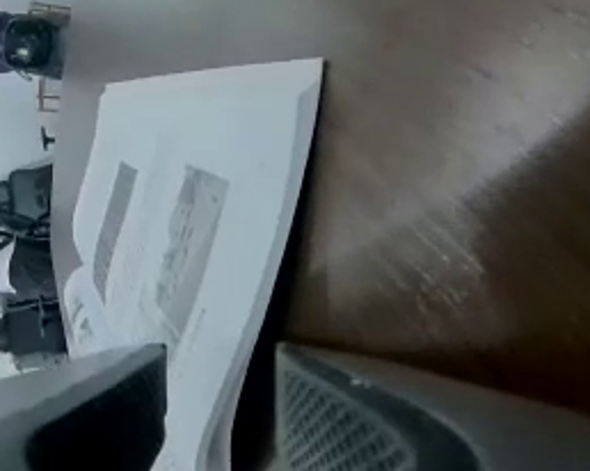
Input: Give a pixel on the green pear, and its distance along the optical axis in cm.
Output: green pear not visible
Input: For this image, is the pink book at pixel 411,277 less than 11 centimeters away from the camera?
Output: not in frame
